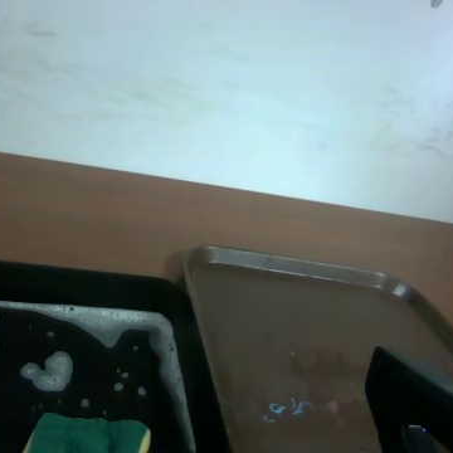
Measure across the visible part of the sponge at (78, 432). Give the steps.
Real size ~ 6.4 cm
Endpoints: (33, 432), (150, 432)
Size in pixels = 150 - 33 = 117 px
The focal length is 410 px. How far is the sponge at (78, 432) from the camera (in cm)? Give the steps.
Distance from the camera = focal length * real size / size in pixels = 410 * 6.4 / 117 = 22.4 cm
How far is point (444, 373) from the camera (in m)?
0.398
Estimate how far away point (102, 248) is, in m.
0.443
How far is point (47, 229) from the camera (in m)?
0.450
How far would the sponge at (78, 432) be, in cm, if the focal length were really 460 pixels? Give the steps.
Distance from the camera = focal length * real size / size in pixels = 460 * 6.4 / 117 = 25.2 cm
